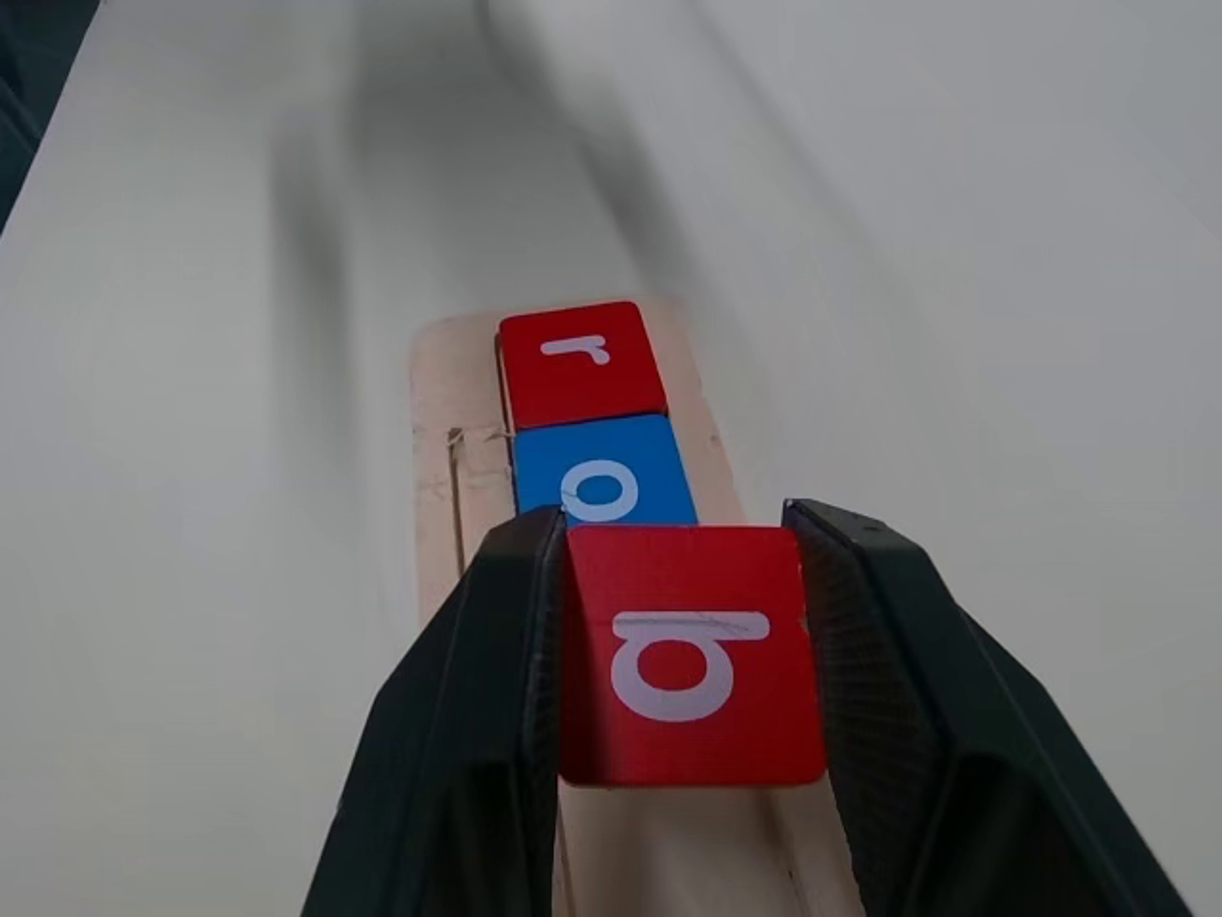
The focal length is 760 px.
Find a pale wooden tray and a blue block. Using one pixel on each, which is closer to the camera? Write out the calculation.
Pale wooden tray: at (638, 851), depth: about 11.3 cm
Blue block: at (608, 469), depth: about 14.3 cm
Compare the depths: 11.3 < 14.3
Closer to the camera: pale wooden tray
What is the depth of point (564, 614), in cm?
9.0
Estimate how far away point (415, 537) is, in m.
0.15
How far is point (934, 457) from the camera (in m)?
0.16
